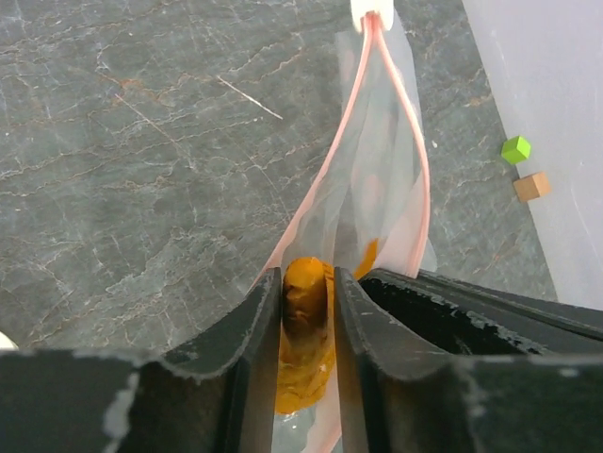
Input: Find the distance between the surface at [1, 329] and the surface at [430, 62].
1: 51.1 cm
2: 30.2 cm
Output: 1: 51.1 cm
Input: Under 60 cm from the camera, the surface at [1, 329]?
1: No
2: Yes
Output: 2: Yes
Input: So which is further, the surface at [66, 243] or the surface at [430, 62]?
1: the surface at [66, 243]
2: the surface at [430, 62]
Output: 2: the surface at [430, 62]
